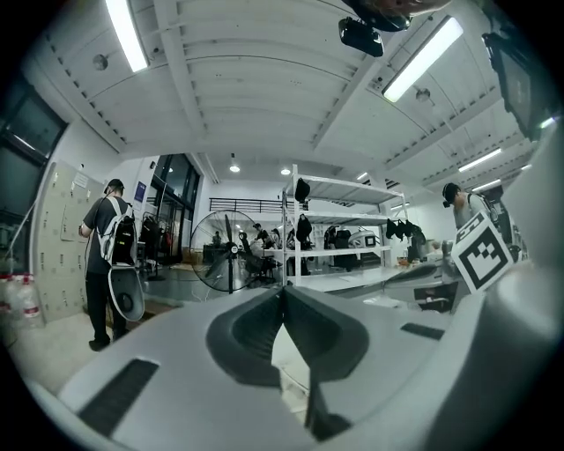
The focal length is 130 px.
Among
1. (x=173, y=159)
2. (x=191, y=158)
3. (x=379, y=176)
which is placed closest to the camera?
(x=379, y=176)

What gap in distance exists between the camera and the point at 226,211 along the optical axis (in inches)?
49.11

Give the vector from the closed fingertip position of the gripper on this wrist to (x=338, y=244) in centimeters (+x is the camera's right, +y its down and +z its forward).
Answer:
(128.3, 44.2, 274.6)

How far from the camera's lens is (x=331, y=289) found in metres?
1.233

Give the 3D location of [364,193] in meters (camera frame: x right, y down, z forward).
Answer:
(1.263, -0.448, 1.824)

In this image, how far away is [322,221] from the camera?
1946mm

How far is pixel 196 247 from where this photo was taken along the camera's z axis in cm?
102.8

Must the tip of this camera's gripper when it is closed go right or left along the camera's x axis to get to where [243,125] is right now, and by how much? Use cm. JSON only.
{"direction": "left", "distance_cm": 60.6}

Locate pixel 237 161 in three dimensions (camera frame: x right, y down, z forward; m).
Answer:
(-2.139, -2.958, 5.951)

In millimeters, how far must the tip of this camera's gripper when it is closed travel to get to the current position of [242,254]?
1265

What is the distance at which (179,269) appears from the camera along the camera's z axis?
342.5 centimetres

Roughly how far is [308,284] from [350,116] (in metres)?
2.409

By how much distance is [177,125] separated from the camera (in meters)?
1.509

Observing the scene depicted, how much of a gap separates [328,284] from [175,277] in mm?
3238

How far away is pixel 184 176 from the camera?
4.805m

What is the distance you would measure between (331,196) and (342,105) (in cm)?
133.0

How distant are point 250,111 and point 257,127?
312 mm

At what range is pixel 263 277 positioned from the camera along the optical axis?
273.7cm

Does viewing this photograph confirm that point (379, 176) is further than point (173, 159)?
No

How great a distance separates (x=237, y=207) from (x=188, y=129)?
560.7 centimetres

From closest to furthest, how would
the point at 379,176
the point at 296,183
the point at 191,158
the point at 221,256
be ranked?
the point at 221,256
the point at 296,183
the point at 379,176
the point at 191,158

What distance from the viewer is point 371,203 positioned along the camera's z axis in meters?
2.335

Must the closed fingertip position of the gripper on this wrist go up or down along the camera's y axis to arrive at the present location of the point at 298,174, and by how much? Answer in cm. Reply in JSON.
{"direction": "up", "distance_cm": 58.8}

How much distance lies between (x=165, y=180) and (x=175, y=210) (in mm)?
1259

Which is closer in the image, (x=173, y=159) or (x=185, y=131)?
(x=185, y=131)

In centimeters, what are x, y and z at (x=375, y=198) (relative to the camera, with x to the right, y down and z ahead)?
(163.8, -41.8, 202.3)
